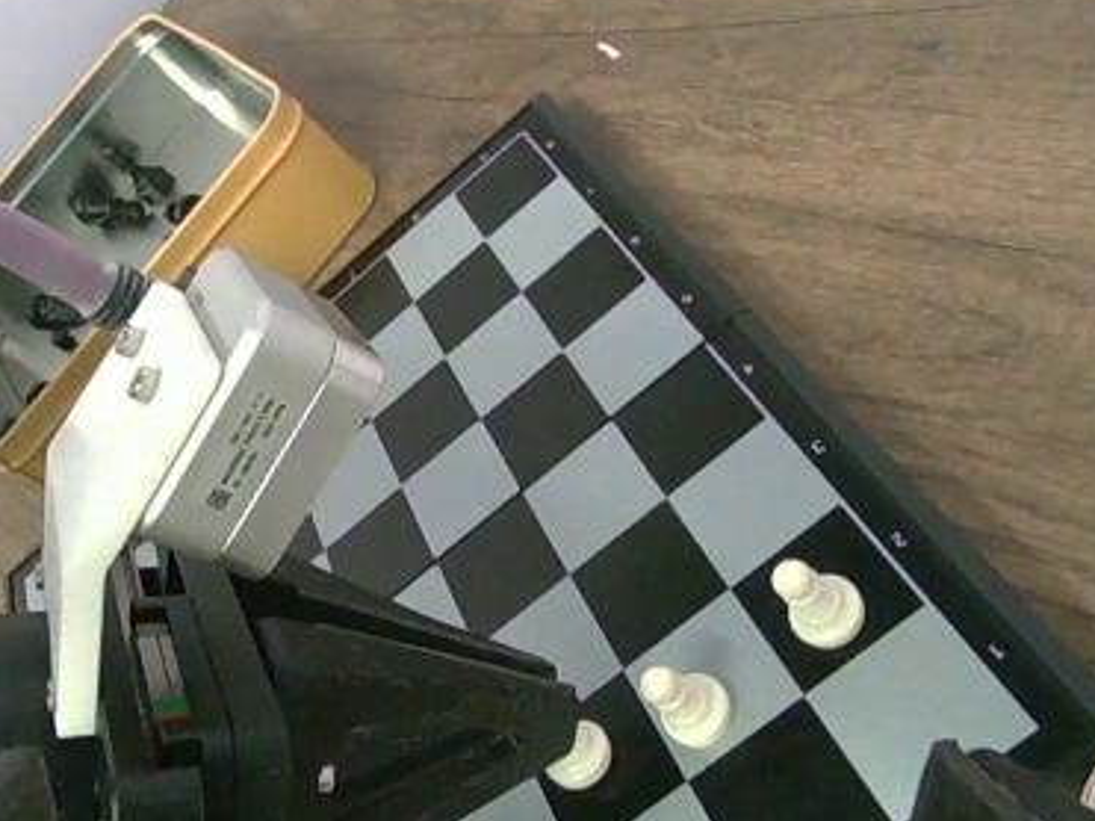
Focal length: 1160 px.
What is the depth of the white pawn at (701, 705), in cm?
25.6
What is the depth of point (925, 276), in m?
0.295
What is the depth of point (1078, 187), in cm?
28.1
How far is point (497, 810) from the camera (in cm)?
27.3
